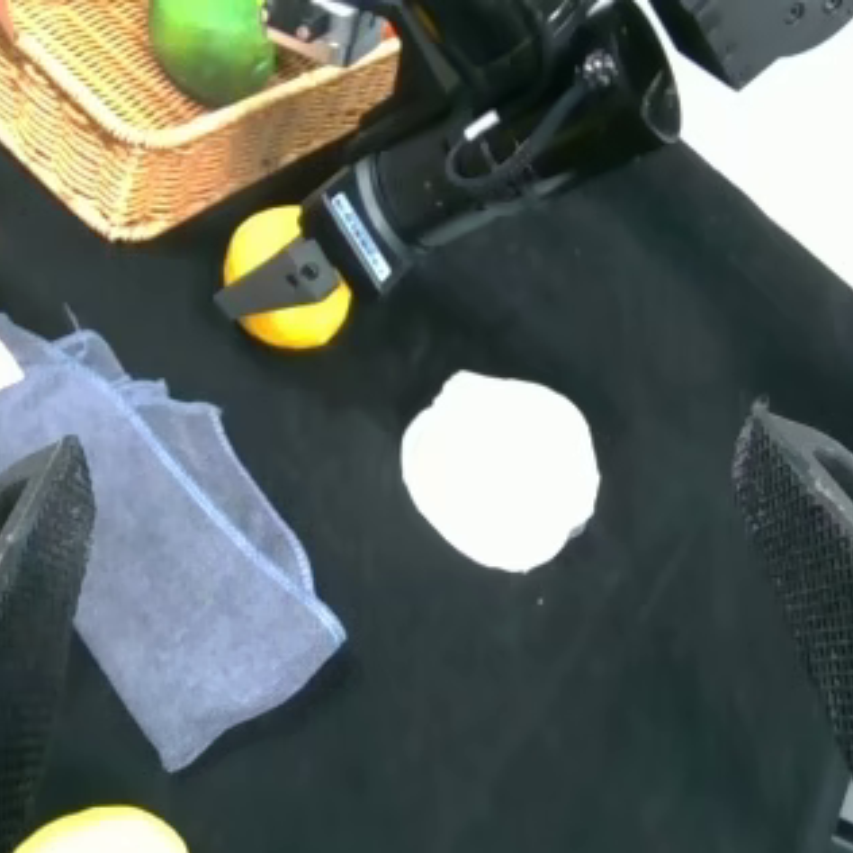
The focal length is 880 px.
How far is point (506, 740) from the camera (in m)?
0.39
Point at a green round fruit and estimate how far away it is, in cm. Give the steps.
Pixel: (206, 49)
Endpoints: (157, 53), (273, 53)
Apparent size = 273 − 157 = 116 px
Actual size ≈ 6.7 cm
Distance from the camera = focal length × actual size ÷ apparent size = 880 × 6.7 ÷ 116 = 50.8 cm
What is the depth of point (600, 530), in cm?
48.7
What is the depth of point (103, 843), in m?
0.27
